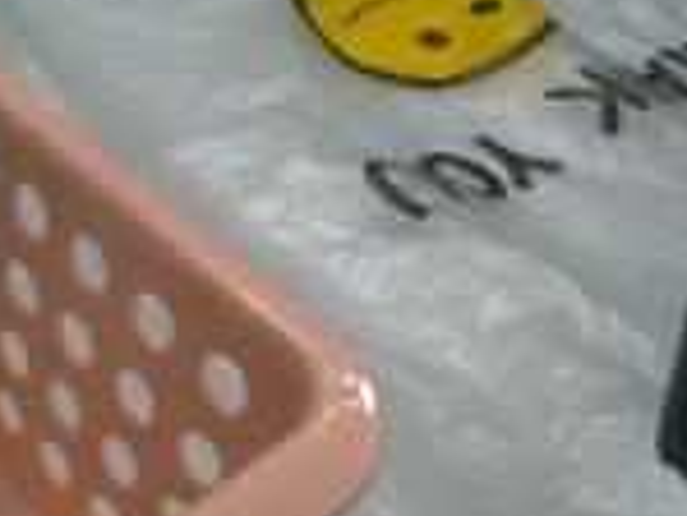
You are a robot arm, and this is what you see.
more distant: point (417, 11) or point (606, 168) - Point (417, 11)
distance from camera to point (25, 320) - 16.6 centimeters
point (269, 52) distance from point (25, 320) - 20.3 centimeters
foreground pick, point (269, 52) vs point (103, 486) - Point (103, 486)
